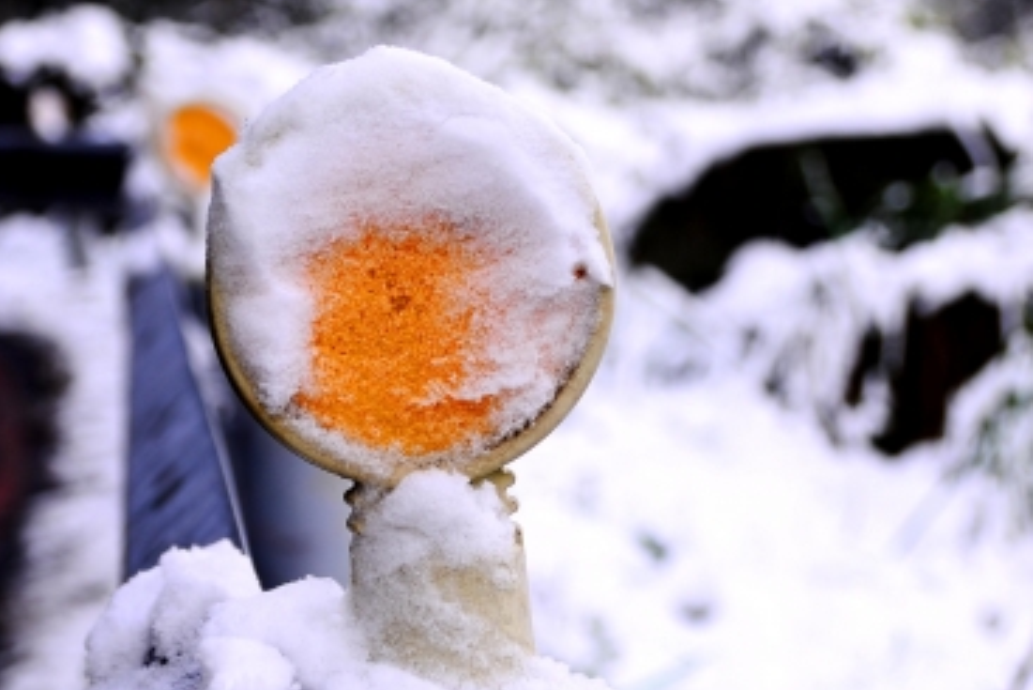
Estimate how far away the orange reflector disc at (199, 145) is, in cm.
419.4
